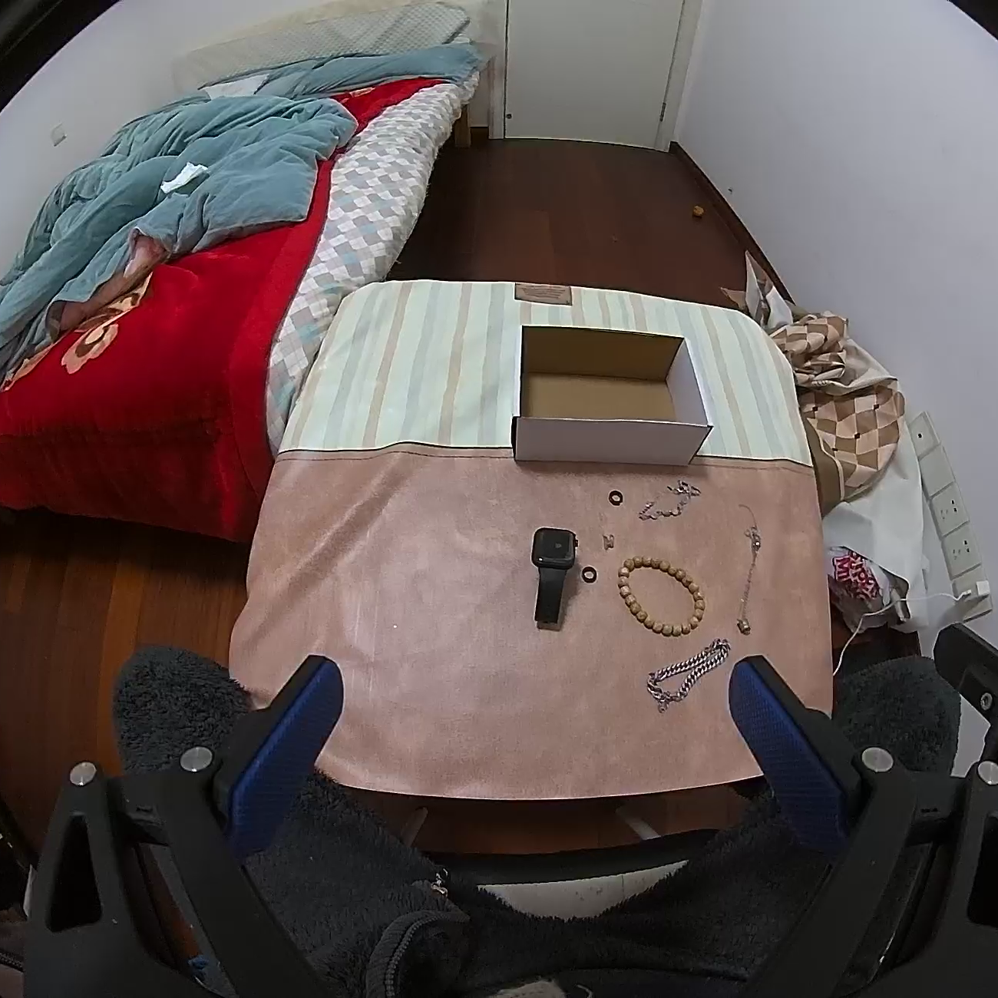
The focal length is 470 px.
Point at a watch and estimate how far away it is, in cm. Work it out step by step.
Position in the image: (552, 545)
Edge pixels: (544, 623), (556, 528)
Size in the image = √((556 − 544)² + (623 − 528)²) = 96 px
True size ≈ 7.9 cm
Depth = focal length × true size ÷ size in the image = 470 × 7.9 ÷ 96 = 38.7 cm
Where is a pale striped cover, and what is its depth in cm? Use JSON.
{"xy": [415, 361], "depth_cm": 51.2}
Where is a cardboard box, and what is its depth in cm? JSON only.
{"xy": [612, 396], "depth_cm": 50.3}
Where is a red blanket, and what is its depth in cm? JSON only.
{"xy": [138, 421], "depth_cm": 45.7}
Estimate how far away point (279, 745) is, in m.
0.078
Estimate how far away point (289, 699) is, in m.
0.089
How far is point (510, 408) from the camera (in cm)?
48.9
